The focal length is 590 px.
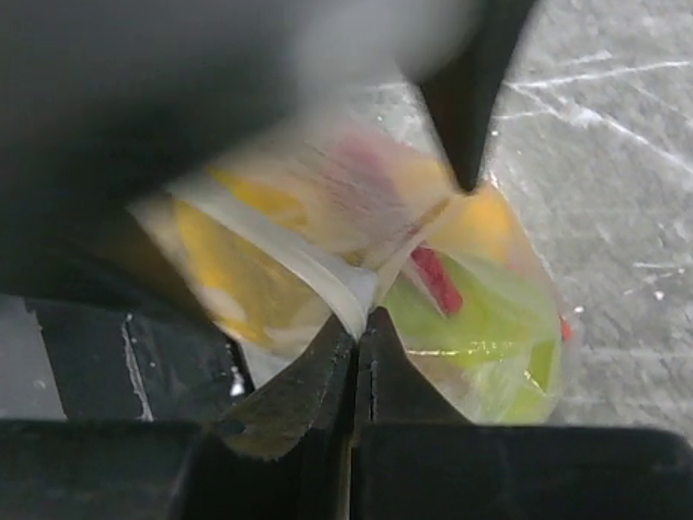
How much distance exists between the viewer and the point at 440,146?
176 mm

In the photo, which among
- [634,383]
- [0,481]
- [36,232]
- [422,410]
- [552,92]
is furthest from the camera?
[552,92]

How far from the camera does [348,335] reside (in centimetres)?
12.0

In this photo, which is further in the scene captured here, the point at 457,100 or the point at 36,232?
the point at 457,100

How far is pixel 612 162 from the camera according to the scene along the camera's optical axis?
1.193 ft

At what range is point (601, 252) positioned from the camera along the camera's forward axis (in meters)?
0.36

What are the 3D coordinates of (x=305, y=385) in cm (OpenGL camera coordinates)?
(-0.6, -1.9, -9.3)

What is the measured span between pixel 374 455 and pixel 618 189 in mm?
373

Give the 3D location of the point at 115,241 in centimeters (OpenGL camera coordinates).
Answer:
(-5.0, 0.4, -13.2)

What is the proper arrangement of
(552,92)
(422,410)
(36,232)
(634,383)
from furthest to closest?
(552,92)
(634,383)
(36,232)
(422,410)

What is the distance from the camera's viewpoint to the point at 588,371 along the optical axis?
34.9 cm

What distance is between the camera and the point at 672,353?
0.34 m

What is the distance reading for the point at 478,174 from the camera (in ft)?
0.58

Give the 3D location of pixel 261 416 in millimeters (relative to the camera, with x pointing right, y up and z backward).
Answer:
(-11, -21, -80)

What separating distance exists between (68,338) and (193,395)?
0.312 ft

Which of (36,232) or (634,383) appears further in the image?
(634,383)

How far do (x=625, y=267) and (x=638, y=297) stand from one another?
1.9 cm

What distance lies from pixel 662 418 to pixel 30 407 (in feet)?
1.30

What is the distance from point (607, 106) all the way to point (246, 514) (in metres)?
0.39

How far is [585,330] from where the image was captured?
1.156ft

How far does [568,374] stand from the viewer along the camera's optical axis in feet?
1.15

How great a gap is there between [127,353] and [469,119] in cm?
31.6

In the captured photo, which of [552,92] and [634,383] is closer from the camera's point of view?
[634,383]
